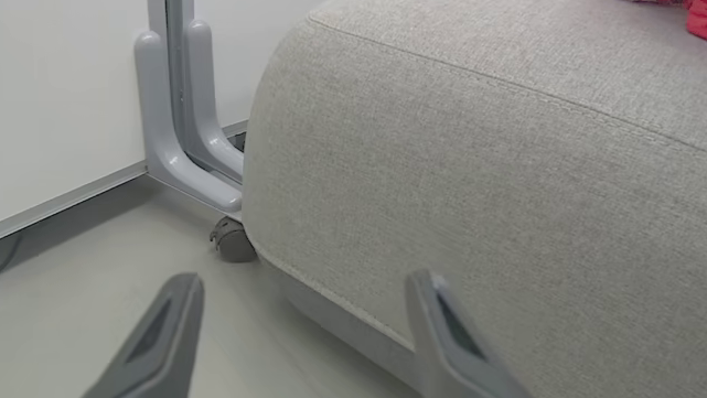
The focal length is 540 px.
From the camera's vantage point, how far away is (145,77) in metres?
0.66

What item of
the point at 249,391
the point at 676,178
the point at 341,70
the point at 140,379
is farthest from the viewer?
the point at 249,391

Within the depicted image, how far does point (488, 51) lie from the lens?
36.9 centimetres

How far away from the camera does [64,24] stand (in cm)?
55.5

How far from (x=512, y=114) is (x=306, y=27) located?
192 mm

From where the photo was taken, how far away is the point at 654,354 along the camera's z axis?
312mm

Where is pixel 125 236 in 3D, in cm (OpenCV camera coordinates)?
(-30.3, 5.0, 69.8)

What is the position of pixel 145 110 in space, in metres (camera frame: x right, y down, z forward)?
(-0.264, -0.112, 0.681)

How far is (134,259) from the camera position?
0.66m

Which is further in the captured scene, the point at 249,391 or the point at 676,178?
the point at 249,391

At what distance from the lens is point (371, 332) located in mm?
468

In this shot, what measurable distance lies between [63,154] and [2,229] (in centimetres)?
10.7

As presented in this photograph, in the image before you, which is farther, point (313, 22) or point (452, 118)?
point (313, 22)

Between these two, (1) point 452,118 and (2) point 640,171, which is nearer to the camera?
(2) point 640,171

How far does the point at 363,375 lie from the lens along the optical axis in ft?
1.83

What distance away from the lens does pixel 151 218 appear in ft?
2.41

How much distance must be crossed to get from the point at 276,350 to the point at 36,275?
1.013ft

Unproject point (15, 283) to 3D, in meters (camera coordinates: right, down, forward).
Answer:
(-0.396, 0.099, 0.600)

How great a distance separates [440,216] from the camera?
0.37m

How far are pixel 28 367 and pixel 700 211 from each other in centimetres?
57.8

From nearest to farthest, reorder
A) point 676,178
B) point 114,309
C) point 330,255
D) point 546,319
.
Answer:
point 676,178 < point 546,319 < point 330,255 < point 114,309

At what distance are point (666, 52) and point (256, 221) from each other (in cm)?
34.8

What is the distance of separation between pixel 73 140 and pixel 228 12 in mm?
275
